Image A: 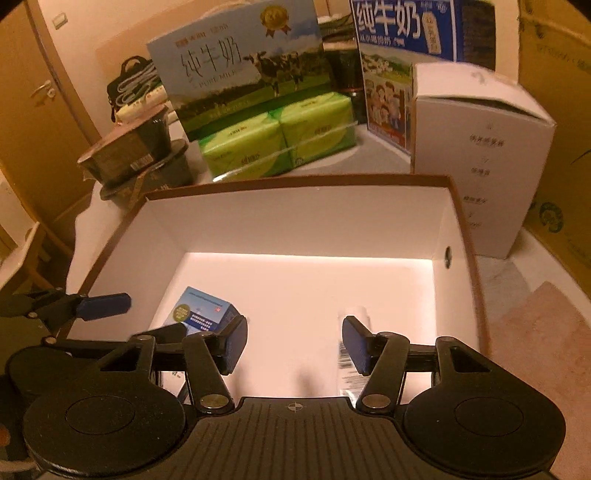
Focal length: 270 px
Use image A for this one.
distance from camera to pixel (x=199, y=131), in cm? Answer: approximately 42.0 centimetres
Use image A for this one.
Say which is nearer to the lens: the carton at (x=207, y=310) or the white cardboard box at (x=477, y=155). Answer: the white cardboard box
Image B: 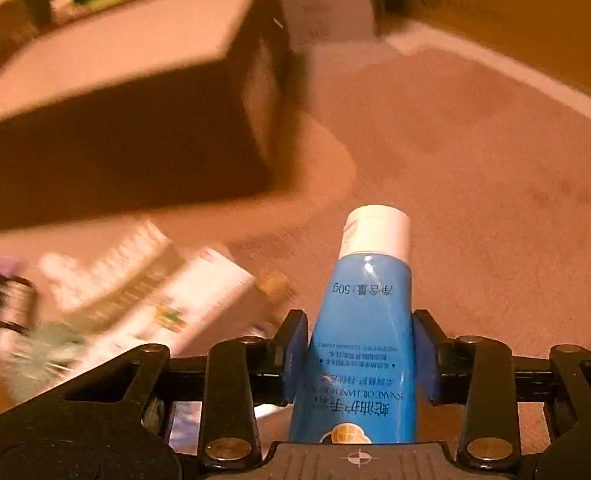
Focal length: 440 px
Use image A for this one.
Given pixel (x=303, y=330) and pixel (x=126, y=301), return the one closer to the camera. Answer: pixel (x=126, y=301)
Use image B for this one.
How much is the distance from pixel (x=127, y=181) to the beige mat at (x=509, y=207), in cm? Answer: approximately 28.7 centimetres
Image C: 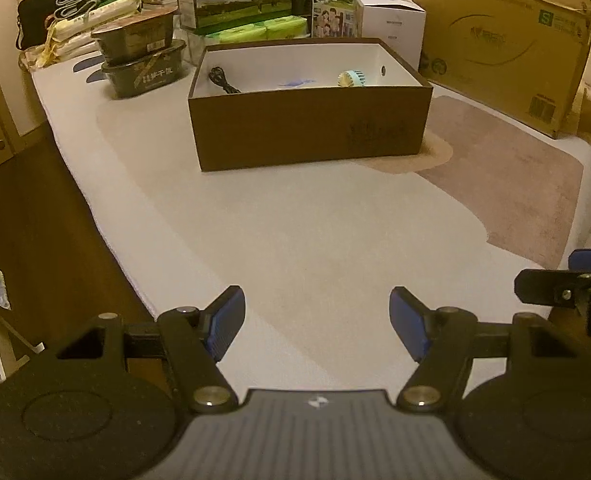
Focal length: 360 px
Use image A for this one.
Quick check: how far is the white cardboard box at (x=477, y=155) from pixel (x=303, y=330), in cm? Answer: approximately 23.9 centimetres
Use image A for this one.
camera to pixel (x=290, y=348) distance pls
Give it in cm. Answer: approximately 26.8 centimetres
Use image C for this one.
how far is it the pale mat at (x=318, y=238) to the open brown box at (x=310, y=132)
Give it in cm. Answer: approximately 16.0 centimetres
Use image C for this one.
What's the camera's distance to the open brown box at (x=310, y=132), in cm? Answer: approximately 48.5 centimetres
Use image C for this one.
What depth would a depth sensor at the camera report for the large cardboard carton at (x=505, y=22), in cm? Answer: approximately 52.0 centimetres
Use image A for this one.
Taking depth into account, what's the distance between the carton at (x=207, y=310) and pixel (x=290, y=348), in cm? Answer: approximately 9.3 centimetres
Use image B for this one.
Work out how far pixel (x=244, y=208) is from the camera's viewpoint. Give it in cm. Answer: approximately 33.7 centimetres
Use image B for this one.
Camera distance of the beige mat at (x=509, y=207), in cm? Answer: approximately 28.0 centimetres
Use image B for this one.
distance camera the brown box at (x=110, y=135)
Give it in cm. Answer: approximately 30.2 centimetres
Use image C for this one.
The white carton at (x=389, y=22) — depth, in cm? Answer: approximately 60.1 centimetres
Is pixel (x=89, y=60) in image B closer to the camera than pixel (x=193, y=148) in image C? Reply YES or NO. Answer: YES
